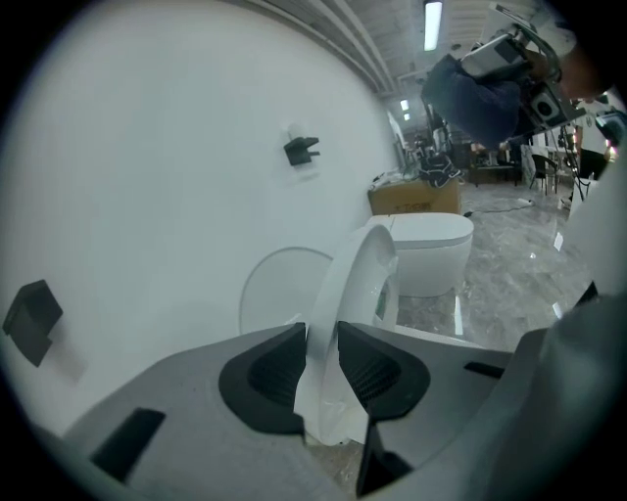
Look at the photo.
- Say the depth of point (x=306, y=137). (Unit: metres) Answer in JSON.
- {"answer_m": 0.589}
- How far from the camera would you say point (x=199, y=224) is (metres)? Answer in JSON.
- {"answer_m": 0.367}
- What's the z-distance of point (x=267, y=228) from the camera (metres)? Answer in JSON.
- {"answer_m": 0.554}
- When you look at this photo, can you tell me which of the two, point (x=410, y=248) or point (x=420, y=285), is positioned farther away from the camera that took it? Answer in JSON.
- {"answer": "point (x=420, y=285)"}
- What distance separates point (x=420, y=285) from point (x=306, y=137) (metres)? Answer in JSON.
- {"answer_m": 1.061}
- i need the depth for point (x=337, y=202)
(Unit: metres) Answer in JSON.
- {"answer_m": 0.935}
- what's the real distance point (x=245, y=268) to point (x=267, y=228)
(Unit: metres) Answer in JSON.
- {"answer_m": 0.175}
